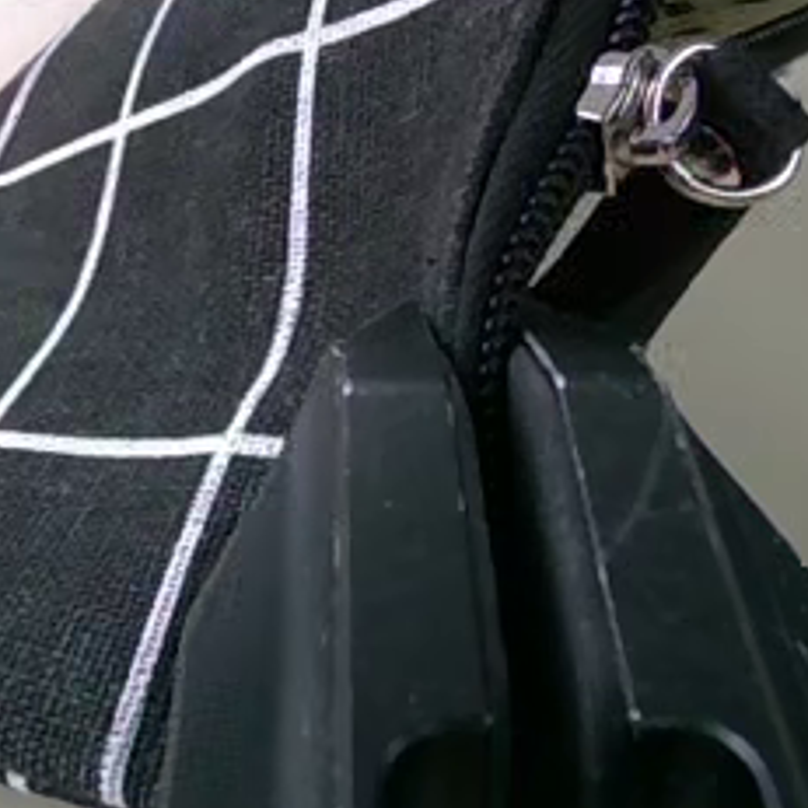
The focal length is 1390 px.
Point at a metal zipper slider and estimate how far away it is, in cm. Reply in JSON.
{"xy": [645, 92], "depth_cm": 9.5}
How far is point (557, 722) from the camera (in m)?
0.064
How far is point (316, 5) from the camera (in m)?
0.139
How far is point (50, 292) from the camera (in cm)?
15.2
